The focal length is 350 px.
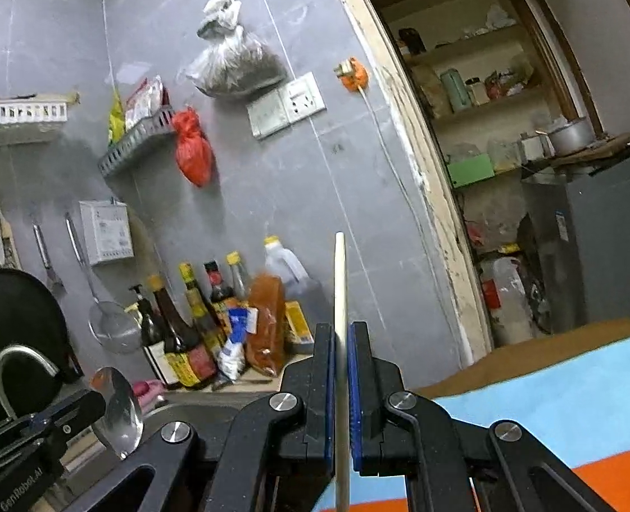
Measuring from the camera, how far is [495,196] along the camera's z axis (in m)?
1.717

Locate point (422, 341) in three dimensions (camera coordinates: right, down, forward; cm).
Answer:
(22.8, 18.6, 70.1)

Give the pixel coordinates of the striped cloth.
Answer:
[613,400]

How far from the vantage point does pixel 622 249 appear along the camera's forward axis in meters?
0.744

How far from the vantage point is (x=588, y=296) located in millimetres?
824

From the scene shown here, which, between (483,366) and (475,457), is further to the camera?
(483,366)

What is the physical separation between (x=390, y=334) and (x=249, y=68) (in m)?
0.628

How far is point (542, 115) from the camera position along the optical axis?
1521mm

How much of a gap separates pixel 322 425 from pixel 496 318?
1.596 meters

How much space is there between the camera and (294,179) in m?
0.719

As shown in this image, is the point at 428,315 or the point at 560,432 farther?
the point at 428,315

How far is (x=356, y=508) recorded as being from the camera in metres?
0.257

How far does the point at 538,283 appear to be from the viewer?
4.586ft

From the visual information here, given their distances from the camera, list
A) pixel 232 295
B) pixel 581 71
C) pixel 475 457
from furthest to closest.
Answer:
1. pixel 581 71
2. pixel 232 295
3. pixel 475 457

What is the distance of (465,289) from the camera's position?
0.652m

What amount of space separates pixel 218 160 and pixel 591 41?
154.2cm

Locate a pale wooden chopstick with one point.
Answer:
[340, 310]

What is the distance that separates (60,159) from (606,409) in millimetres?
1141

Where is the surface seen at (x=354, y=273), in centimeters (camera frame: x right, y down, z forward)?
(8.2, 3.7, 72.1)
